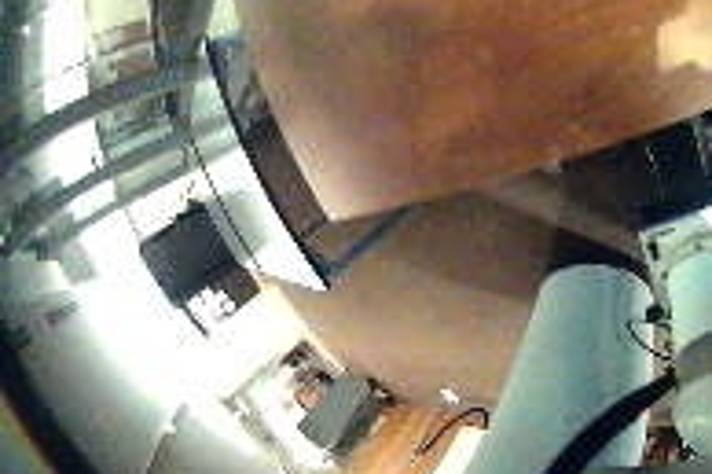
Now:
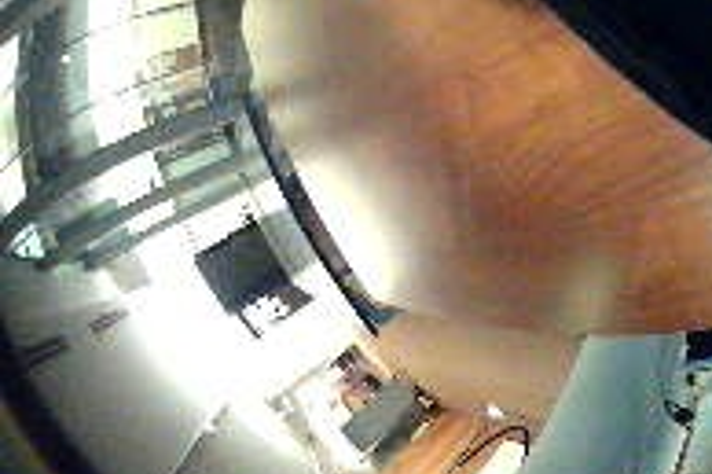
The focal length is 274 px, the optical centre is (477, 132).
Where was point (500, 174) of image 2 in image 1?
[473, 5]
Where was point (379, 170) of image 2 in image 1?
[362, 39]
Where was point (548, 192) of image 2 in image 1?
[509, 11]
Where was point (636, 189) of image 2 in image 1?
out of view
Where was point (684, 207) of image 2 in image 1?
[604, 4]
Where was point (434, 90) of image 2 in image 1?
out of view
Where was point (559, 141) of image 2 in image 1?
out of view
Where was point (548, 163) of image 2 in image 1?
out of view
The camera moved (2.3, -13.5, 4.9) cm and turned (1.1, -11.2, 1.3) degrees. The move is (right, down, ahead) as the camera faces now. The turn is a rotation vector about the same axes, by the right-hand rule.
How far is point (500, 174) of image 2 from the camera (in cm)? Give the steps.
In image 1: (473, 5)
Lens distortion: too large to triangulate
Estimated depth ≈ 17.7 cm
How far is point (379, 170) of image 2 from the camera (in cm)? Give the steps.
In image 1: (362, 39)
Lens distortion: too large to triangulate
Estimated depth ≈ 25.9 cm
